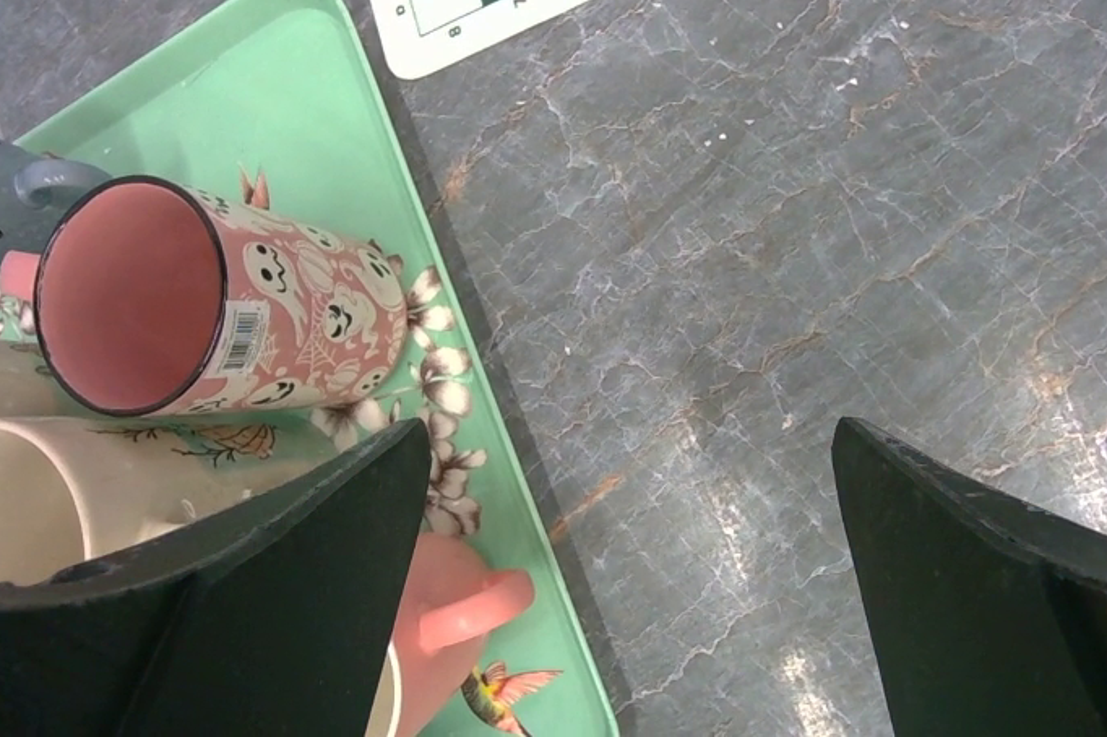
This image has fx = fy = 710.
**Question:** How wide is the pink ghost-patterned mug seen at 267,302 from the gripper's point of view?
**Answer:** My estimate is 7.9 centimetres.

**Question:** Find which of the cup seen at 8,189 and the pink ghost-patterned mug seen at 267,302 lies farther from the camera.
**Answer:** The cup is further.

